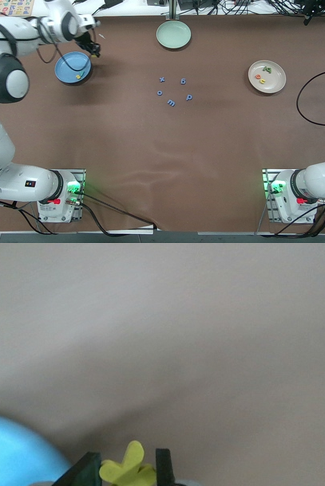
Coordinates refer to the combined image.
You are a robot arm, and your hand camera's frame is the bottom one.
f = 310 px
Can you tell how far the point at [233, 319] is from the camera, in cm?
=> 25.8 centimetres.
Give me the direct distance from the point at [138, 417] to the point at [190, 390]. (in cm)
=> 4.7 centimetres.
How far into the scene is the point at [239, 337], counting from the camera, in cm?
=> 26.0 centimetres.
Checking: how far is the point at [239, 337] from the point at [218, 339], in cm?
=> 1.8 centimetres.
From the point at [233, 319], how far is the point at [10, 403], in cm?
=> 18.8 centimetres.
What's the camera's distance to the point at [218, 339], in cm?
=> 25.7 centimetres.
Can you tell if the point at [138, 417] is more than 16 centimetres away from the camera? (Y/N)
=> Y.
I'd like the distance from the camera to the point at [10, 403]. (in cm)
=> 22.7 centimetres.
